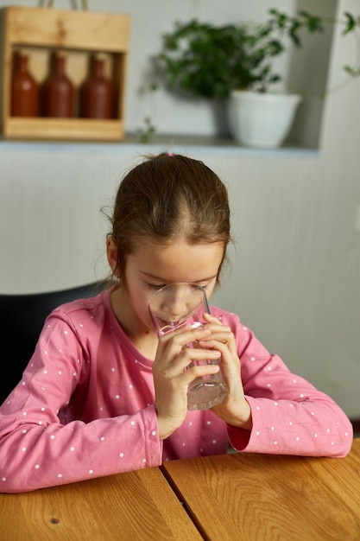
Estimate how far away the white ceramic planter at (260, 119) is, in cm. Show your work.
Edge pixels: (227, 102), (300, 102)
Actual size ≈ 25.7 cm
Size in the image = 300 − 227 = 73 px
Focal length ≈ 760 px
Depth = focal length × actual size / size in the image = 760 × 25.7 / 73 = 267.6 cm
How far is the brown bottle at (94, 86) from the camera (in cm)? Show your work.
Edge pixels: (96, 54), (96, 118)
Actual size ≈ 21.3 cm
Size in the image = 118 − 54 = 64 px
Depth = focal length × actual size / size in the image = 760 × 21.3 / 64 = 252.9 cm
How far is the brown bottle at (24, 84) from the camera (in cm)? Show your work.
Edge pixels: (24, 54), (24, 117)
Actual size ≈ 20.2 cm
Size in the image = 117 − 54 = 63 px
Depth = focal length × actual size / size in the image = 760 × 20.2 / 63 = 243.7 cm
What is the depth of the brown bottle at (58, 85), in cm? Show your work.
Edge pixels: (58, 53), (58, 117)
Actual size ≈ 20.9 cm
Size in the image = 117 − 53 = 64 px
Depth = focal length × actual size / size in the image = 760 × 20.9 / 64 = 248.2 cm
